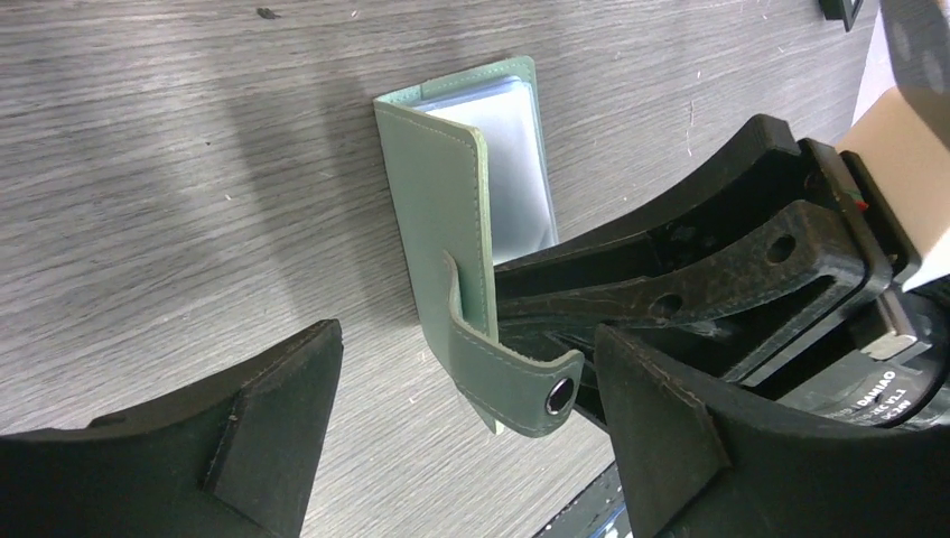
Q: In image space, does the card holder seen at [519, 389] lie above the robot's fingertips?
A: No.
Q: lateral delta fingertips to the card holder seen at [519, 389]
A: 1.6 cm to the right.
